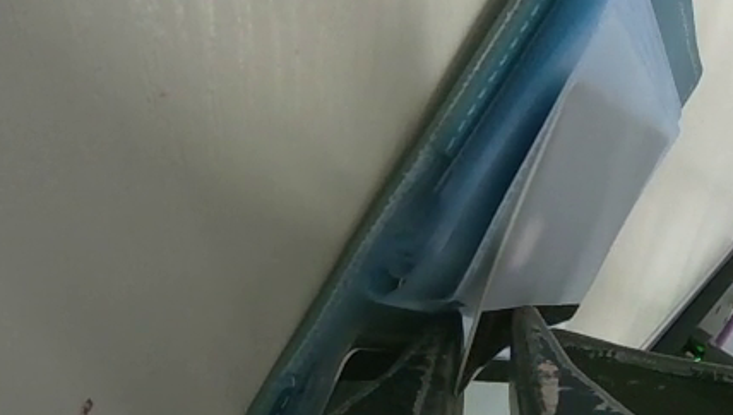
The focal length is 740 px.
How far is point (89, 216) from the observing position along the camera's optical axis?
0.263 ft

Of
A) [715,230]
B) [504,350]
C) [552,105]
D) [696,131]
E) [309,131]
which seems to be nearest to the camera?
[309,131]

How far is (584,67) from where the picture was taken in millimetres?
124

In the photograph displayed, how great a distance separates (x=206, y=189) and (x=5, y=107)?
0.03 meters

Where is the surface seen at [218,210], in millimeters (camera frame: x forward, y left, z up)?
(92, 17, 0)

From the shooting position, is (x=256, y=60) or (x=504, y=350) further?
(x=504, y=350)

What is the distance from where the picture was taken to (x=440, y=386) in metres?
0.10

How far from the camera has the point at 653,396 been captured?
15.1cm

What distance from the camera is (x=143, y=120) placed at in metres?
0.08

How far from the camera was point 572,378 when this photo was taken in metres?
0.10

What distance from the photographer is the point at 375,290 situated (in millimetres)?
120

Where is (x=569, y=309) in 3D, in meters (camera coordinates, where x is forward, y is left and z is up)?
(0.176, -0.050, -0.025)

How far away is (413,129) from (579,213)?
0.06 meters

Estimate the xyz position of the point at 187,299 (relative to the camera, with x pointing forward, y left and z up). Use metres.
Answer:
(0.096, 0.021, -0.011)

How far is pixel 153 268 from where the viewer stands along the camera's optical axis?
89 mm

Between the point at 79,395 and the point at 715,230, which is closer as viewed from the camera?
the point at 79,395

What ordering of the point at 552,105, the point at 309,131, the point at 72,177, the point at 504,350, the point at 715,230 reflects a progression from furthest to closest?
the point at 715,230
the point at 504,350
the point at 552,105
the point at 309,131
the point at 72,177

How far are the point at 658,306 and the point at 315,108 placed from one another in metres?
0.25

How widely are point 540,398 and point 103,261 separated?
0.05 metres

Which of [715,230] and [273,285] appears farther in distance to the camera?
[715,230]

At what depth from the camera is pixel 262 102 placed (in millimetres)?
89

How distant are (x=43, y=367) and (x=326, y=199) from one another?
40mm
